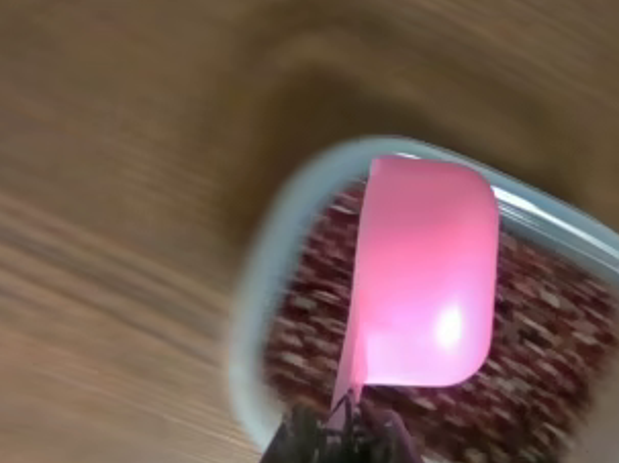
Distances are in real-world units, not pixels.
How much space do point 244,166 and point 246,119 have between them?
2.0cm

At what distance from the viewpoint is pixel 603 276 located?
0.250m

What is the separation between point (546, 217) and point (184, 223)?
0.144 metres

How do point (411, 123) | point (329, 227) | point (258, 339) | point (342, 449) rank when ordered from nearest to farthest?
1. point (342, 449)
2. point (258, 339)
3. point (329, 227)
4. point (411, 123)

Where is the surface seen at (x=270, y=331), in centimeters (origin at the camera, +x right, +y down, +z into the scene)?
(-1.3, 3.4, 23.2)

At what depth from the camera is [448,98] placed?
0.296 metres

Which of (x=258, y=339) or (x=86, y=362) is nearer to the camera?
(x=258, y=339)

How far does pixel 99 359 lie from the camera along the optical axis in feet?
0.909

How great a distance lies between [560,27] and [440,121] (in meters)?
0.077

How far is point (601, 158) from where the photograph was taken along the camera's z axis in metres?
0.310

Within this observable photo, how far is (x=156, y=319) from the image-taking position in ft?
0.918

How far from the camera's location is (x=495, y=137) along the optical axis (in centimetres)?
30.0

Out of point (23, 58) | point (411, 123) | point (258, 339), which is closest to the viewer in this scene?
point (258, 339)

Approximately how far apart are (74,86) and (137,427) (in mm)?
141

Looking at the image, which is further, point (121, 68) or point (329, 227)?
point (121, 68)

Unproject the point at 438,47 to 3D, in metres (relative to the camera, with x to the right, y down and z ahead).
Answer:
(0.059, -0.083, 0.294)

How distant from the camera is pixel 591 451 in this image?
253mm

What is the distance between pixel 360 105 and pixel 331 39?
31 millimetres

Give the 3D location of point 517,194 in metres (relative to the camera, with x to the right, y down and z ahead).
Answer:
(0.072, -0.013, 0.225)

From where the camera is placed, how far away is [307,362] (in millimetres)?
236

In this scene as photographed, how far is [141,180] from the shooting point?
0.905 ft

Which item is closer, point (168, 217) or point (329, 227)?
point (329, 227)

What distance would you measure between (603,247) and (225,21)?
0.176m
